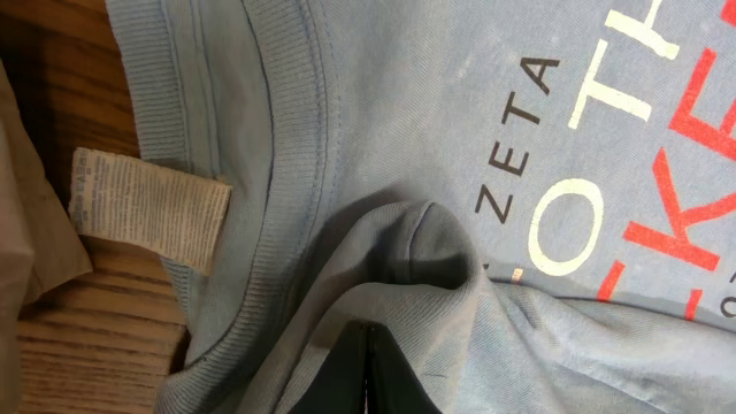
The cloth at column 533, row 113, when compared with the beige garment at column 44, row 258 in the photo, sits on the right.
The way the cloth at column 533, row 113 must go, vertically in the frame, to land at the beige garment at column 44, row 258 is down.
